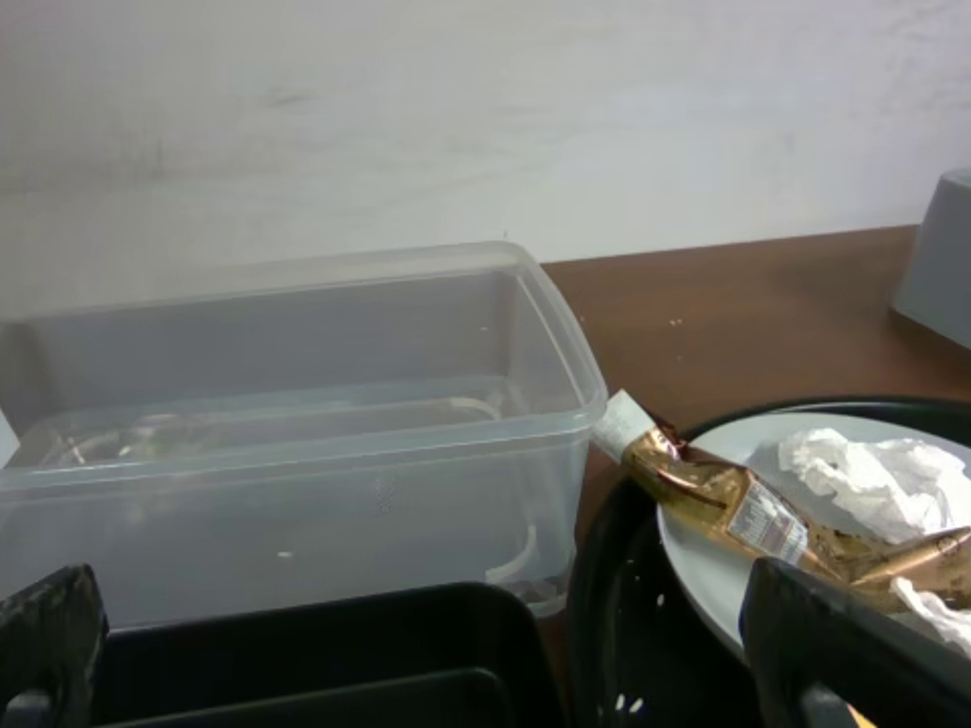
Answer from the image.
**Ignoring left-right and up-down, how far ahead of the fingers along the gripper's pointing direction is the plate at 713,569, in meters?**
around 0.150 m

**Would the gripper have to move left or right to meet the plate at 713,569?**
right

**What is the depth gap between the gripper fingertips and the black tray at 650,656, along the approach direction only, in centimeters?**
around 11.6 cm

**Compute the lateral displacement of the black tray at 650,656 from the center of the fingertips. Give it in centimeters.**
right by 9.1 cm

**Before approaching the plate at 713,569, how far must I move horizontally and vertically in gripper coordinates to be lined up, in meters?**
right by 0.127 m and down by 0.137 m

